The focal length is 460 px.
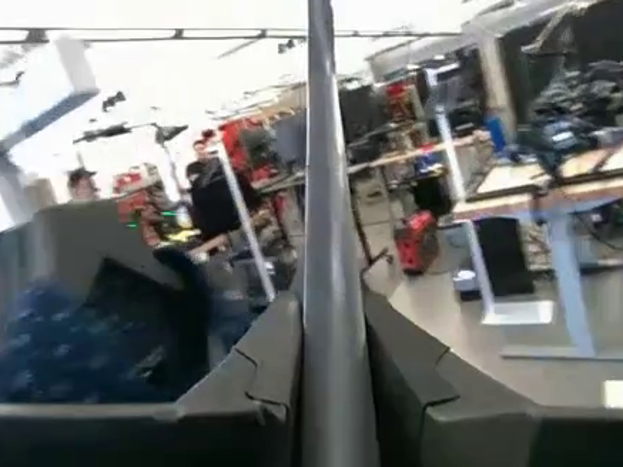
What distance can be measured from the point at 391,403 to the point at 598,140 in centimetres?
230.1

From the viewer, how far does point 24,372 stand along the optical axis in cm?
24.9

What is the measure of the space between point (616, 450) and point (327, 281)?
0.213 feet

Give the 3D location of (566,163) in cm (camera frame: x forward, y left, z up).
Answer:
(206.6, -110.5, 30.7)

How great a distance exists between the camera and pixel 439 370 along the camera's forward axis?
6.8cm

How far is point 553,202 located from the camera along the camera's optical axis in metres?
1.953

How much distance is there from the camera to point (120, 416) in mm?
34

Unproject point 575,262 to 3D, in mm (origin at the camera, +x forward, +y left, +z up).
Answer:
(2064, -1139, -126)

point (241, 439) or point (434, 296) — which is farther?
point (434, 296)

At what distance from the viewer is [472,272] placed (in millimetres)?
3094

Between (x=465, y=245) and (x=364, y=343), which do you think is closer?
(x=364, y=343)

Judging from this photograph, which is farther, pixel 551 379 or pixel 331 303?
pixel 551 379

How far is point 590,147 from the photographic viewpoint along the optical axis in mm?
2021

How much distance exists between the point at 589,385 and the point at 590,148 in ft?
3.355

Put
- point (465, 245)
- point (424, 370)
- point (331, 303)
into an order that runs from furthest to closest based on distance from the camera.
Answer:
point (465, 245)
point (331, 303)
point (424, 370)

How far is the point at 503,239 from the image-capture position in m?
2.865

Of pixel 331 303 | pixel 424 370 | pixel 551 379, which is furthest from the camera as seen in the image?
pixel 551 379

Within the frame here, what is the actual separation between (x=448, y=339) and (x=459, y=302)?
1.576 ft

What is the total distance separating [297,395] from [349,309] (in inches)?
0.95

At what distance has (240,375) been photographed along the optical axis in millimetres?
65

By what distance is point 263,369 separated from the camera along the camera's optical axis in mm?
67

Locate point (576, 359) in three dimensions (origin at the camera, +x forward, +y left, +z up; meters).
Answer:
(2.260, -1.255, -0.599)

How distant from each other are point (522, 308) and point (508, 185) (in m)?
0.938
